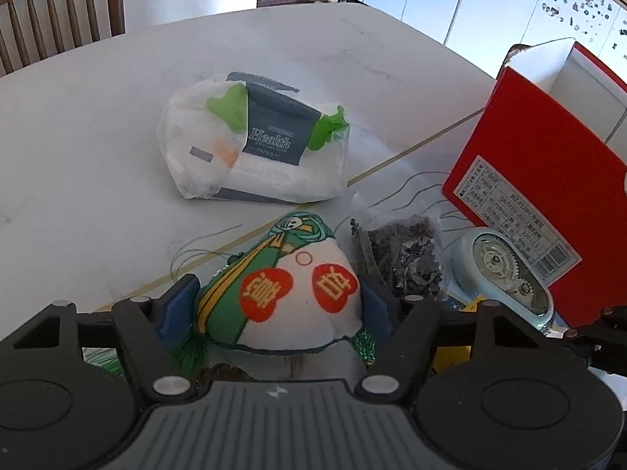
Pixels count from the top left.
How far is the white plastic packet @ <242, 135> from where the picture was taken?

19.8 centimeters

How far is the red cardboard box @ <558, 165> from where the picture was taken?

15.3 centimeters

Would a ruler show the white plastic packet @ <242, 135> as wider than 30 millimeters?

yes

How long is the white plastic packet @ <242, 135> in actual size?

11.7 centimeters

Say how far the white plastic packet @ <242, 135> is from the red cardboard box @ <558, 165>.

18.5 centimeters

